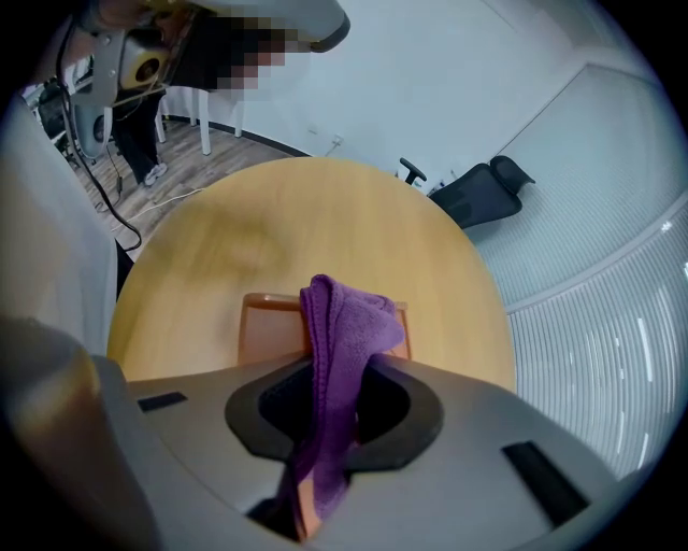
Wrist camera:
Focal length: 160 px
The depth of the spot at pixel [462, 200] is 87.9 cm.
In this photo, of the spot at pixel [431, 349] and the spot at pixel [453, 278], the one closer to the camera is the spot at pixel [431, 349].
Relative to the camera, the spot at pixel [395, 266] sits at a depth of 29.4 cm.
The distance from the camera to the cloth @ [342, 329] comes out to 8.2 cm.
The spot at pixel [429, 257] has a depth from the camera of 36.0 cm.
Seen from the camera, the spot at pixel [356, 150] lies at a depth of 139.4 cm.
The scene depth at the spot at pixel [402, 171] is 141.8 cm.
